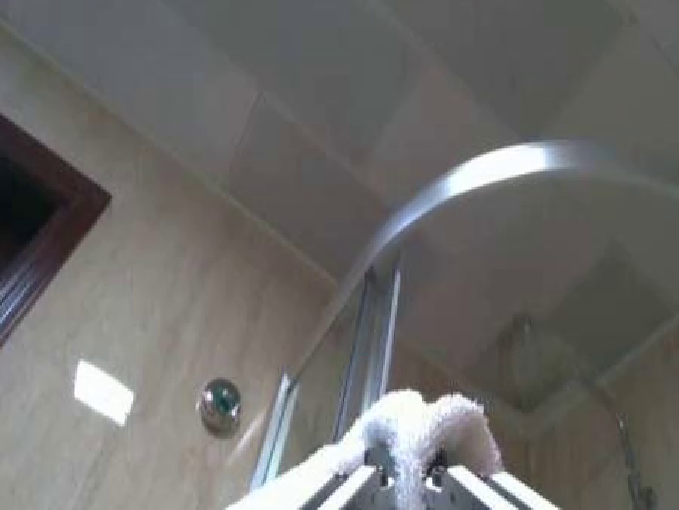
Input: Determine whether the spot at (634, 104) or the spot at (88, 138) is closer to the camera.
A: the spot at (88, 138) B: the spot at (634, 104)
Output: B: the spot at (634, 104)
Input: Tell me by how much the spot at (521, 450) is farther from the camera than the spot at (649, 190).
A: 1.7 feet B: 2.5 feet C: 3.9 feet D: 1.1 feet
Output: B: 2.5 feet
Input: Camera-to-spot at (338, 125) range?
A: 1.0 feet B: 4.1 feet C: 2.1 feet
Output: B: 4.1 feet
